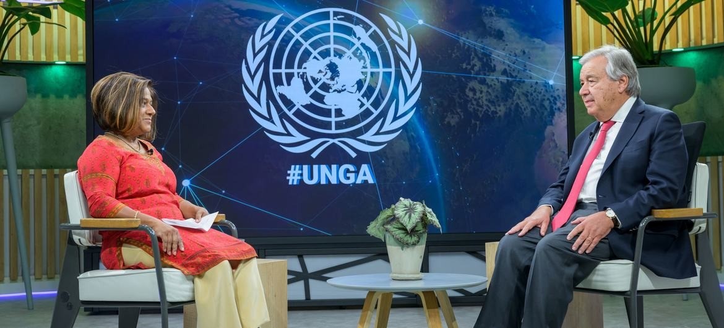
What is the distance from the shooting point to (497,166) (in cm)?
501

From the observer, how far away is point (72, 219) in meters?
2.98

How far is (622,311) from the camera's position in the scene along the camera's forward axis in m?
4.83

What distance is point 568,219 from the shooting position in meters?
3.20

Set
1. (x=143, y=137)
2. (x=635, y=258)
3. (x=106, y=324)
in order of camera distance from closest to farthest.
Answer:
(x=635, y=258) < (x=143, y=137) < (x=106, y=324)

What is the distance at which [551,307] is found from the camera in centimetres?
281

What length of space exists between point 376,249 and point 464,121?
1.03 m

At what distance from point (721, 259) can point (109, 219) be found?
16.9 ft

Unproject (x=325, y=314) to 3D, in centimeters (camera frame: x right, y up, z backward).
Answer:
(-24, -97, -489)

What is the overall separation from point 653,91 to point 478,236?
1753 millimetres

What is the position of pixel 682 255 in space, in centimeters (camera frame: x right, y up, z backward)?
(124, -35, -291)

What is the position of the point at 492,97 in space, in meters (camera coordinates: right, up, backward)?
(0.87, 0.44, -5.04)

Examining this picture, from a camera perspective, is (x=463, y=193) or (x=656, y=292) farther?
(x=463, y=193)

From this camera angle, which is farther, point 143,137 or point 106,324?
point 106,324

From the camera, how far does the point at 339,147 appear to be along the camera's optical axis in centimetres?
498

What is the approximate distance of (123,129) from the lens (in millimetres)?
3051

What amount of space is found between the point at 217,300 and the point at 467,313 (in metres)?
2.40

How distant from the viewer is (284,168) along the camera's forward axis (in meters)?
4.96

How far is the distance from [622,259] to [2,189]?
4922 millimetres

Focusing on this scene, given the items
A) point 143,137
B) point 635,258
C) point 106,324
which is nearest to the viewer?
point 635,258

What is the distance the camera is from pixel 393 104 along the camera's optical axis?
16.4 ft

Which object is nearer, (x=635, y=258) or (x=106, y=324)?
(x=635, y=258)

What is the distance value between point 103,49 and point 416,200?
2.27 metres
